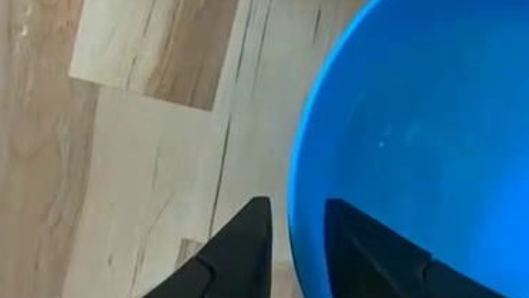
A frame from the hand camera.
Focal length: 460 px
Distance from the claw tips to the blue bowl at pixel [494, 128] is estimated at 0.076 m.
